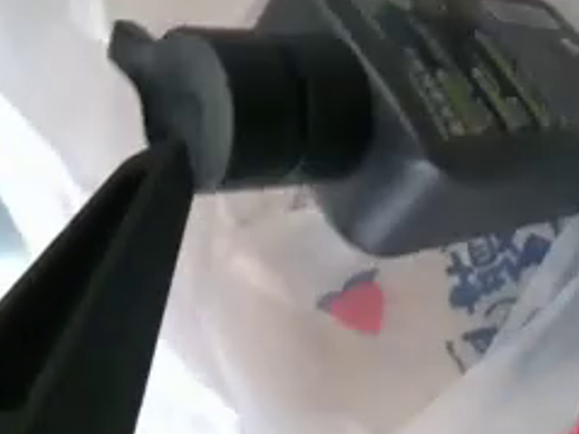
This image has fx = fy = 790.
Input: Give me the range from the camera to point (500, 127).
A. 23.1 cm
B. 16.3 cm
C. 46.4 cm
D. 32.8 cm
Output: B. 16.3 cm
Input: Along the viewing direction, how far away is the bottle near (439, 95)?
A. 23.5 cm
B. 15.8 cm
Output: B. 15.8 cm
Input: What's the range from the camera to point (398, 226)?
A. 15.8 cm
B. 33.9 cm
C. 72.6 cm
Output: A. 15.8 cm
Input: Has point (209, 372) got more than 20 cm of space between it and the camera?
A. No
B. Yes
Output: B. Yes
